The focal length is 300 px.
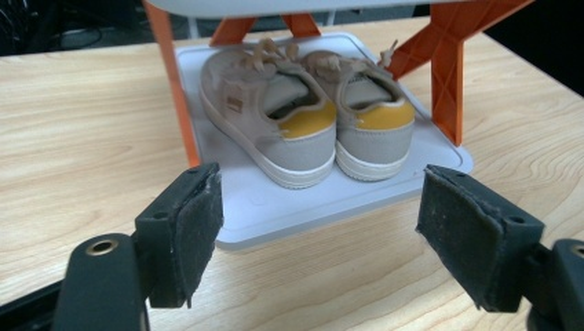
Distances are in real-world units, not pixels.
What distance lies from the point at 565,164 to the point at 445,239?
0.311 metres

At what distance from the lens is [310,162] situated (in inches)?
8.57

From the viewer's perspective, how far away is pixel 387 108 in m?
0.205

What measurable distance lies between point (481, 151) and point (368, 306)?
205mm

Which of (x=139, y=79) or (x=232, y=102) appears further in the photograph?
(x=139, y=79)

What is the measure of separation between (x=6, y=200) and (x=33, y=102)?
11.6cm

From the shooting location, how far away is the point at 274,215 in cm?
22.1

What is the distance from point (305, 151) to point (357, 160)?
47 millimetres

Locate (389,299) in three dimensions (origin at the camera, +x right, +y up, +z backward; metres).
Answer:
(0.064, -0.089, -0.197)

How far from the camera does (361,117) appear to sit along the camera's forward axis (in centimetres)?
21.1

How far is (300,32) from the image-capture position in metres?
0.386

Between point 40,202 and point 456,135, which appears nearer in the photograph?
point 40,202

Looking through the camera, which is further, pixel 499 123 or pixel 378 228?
pixel 499 123

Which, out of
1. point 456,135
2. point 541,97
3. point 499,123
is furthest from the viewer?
point 541,97

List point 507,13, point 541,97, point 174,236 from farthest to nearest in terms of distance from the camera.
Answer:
1. point 541,97
2. point 507,13
3. point 174,236

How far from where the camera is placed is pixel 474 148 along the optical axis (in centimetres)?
29.9

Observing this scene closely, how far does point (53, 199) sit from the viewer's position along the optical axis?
0.728ft

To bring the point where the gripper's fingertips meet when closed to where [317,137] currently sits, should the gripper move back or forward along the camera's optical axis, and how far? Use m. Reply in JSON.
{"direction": "forward", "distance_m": 0.092}

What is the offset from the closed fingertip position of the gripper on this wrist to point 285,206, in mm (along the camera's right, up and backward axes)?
(-14, -23, -114)

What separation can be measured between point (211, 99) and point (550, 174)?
1.069 ft

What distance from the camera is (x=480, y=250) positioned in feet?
0.238

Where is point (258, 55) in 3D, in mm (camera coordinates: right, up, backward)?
(-25, 82, -222)

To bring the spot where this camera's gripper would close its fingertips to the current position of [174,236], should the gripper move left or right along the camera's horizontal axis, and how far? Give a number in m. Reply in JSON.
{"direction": "left", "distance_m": 0.036}

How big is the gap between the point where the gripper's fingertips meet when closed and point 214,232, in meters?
0.042

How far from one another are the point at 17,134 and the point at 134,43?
1488 millimetres

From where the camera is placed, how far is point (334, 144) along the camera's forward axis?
0.227 metres

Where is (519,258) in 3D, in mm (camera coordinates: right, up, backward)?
(51, -21, -67)
